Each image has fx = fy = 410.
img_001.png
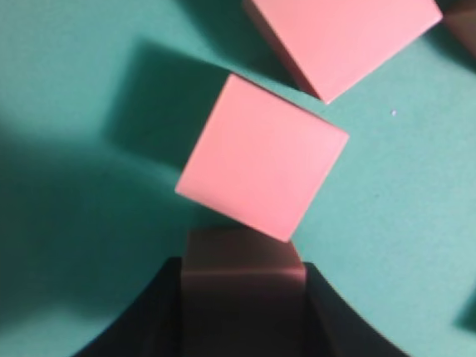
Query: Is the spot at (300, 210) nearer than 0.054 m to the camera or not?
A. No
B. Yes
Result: A. No
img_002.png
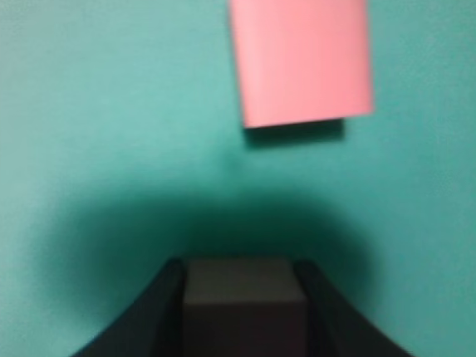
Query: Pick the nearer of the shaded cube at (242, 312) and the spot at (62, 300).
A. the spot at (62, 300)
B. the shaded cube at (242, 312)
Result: B. the shaded cube at (242, 312)
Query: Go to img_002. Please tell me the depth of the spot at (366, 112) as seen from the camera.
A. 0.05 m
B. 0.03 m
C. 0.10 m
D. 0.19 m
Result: C. 0.10 m
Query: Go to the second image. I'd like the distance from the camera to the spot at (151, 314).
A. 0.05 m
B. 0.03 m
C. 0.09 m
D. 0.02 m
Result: C. 0.09 m
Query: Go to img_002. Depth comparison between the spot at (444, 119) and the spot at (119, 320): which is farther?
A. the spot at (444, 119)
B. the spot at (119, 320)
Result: A. the spot at (444, 119)
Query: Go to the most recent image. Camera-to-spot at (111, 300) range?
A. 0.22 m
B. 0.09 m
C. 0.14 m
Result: C. 0.14 m
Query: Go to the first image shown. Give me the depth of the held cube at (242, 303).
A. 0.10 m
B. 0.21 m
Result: A. 0.10 m
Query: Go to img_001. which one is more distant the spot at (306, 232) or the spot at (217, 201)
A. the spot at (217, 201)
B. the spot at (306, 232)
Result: B. the spot at (306, 232)
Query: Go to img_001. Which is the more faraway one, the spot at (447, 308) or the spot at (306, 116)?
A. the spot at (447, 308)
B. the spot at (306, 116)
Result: A. the spot at (447, 308)
